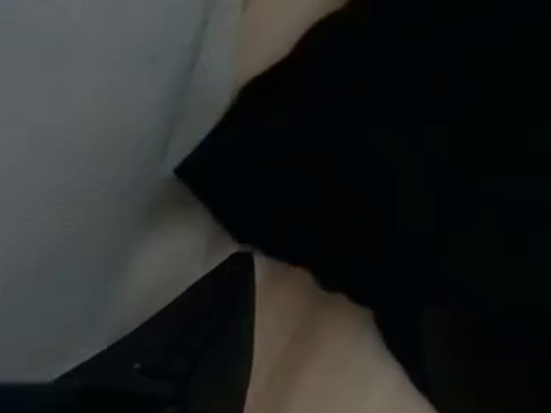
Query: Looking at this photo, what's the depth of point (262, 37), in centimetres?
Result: About 13.7 cm from the camera.
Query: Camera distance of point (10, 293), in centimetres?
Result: Point (10, 293) sits about 13.1 cm away.
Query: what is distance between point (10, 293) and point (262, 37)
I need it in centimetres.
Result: Around 8.9 cm.
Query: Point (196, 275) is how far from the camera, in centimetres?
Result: Roughly 13.9 cm.
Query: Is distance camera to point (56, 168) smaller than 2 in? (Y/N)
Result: N
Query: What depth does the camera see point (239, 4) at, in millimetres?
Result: Its depth is about 134 mm.
